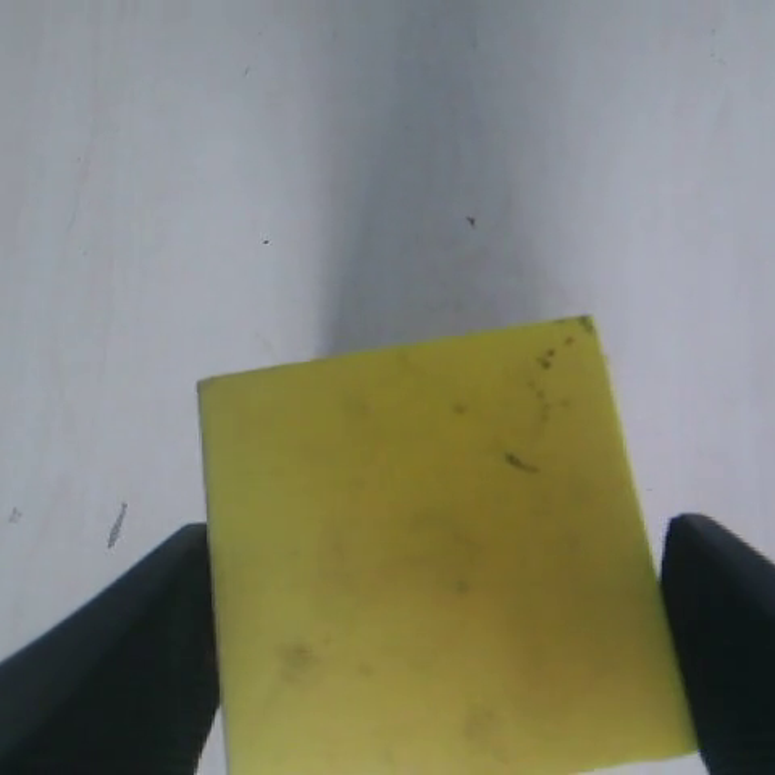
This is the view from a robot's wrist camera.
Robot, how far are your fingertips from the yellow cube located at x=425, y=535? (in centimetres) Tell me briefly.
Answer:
My estimate: 1.3 centimetres.
